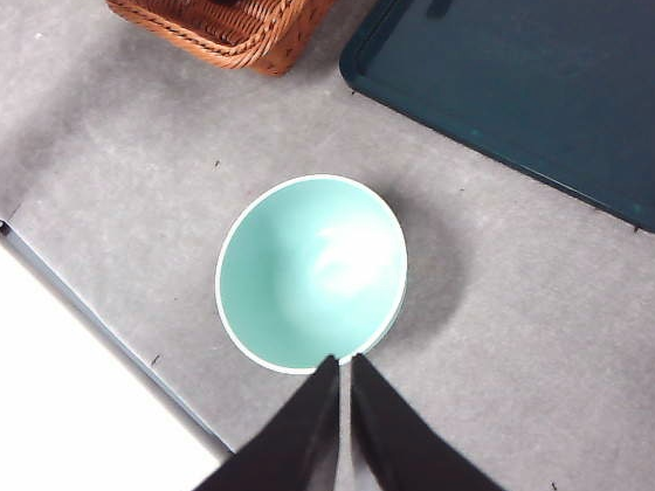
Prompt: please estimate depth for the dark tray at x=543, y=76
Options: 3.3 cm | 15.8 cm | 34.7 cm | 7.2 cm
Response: 34.7 cm

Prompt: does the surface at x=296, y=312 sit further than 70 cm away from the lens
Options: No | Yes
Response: No

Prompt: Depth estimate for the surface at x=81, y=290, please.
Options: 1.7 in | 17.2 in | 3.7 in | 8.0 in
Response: 17.2 in

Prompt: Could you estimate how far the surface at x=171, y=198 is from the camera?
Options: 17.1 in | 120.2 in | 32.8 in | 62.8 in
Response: 17.1 in

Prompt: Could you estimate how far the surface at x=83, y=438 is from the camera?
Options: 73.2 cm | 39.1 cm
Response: 39.1 cm

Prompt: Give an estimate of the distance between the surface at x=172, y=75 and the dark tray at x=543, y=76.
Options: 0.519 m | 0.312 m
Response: 0.312 m

